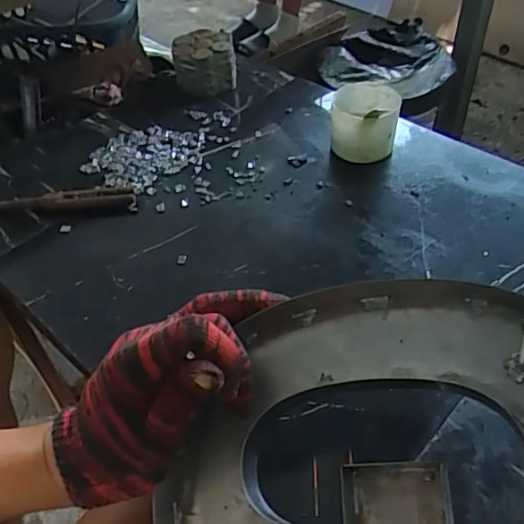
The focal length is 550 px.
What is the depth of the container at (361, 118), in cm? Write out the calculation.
Endpoints: (365, 81), (365, 164)
True span ≈ 8.2 cm
Span in pixels = 164 − 81 = 83 px
Distance = focal length × true span ÷ span in pixels = 550 × 8.2 ÷ 83 = 54.3 cm
